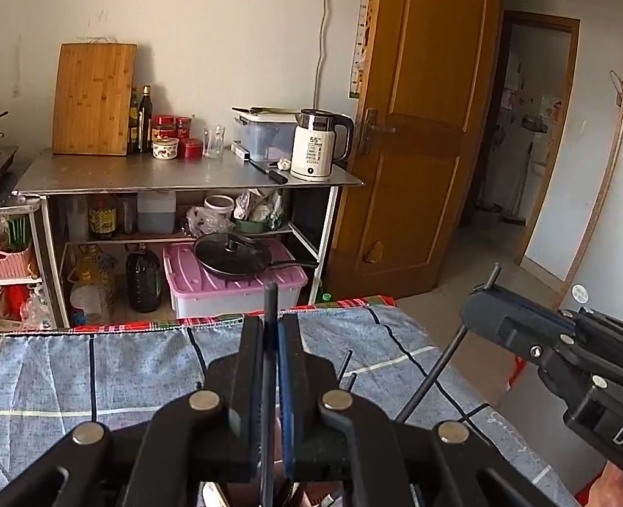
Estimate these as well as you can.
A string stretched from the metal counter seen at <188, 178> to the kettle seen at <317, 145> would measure 0.45 m.
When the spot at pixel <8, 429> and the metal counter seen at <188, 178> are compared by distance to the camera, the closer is the spot at pixel <8, 429>.
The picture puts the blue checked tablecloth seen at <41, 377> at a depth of 0.41 m.
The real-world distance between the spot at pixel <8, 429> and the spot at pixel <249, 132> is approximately 1.31 m.
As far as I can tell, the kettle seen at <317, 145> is 1.26 m from the camera.
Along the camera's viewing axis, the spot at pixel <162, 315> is 1.55 m out.
